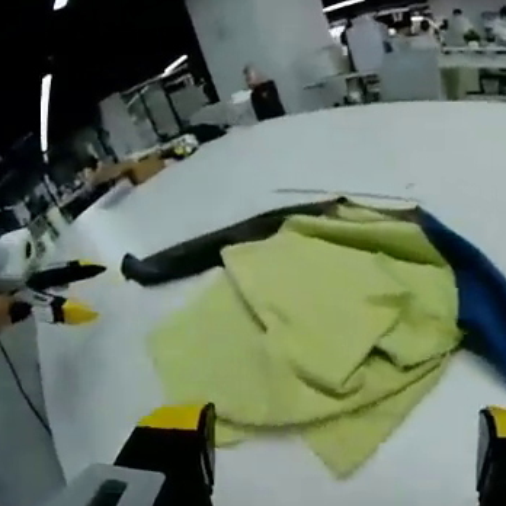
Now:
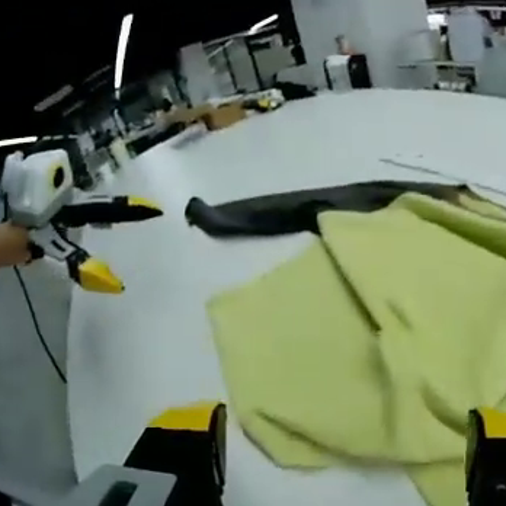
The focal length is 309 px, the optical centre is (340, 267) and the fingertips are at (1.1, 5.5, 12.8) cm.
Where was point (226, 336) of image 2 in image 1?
[162, 361]
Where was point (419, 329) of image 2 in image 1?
[295, 323]
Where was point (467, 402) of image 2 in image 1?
[333, 371]
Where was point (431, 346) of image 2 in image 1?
[304, 334]
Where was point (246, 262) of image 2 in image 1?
[171, 300]
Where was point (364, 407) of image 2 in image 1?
[262, 391]
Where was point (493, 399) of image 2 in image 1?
[351, 365]
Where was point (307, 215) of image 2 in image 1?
[215, 253]
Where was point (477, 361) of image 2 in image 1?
[341, 338]
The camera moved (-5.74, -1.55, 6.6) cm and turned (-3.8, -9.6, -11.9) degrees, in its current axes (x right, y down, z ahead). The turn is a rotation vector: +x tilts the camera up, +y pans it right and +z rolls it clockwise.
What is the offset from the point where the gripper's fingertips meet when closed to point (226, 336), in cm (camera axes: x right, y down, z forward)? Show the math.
Same point in image 1: (162, 361)
Lens distortion: too large to triangulate
Estimated depth ≈ 25.7 cm
Right of the camera ≈ -10.1 cm
Down from the camera ≈ 6.2 cm
Offset = (right, down, depth) − fingertips = (-10.1, 6.2, 25.7) − (1.1, 5.5, 12.8) = (-11.2, 0.7, 12.9) cm
Between the fingers? no
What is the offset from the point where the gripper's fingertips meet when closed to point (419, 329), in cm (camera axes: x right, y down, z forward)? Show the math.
Same point in image 1: (295, 323)
Lens distortion: small
Corrected for the turn = (295, 323) rotated by (3.8, 9.6, 11.9) degrees = (339, 297)
Parallax in x = 339 − 419 = -80 px
Pixels from centre = 339 − 340 = -1 px
Depth = (focal length × move right − pixels from centre × move ahead) / parallax = (309 × (-5.74) − (-1) × 6.6) / (-80) = (-1773.66 − (-6.6)) / (-80) = -1767.06 / (-80) = 22.1 cm
Right of the camera ≈ 5.8 cm
Down from the camera ≈ 4.6 cm
Offset = (right, down, depth) − fingertips = (5.8, 4.6, 22.1) − (1.1, 5.5, 12.8) = (4.7, -0.9, 9.3) cm
Between the fingers? no
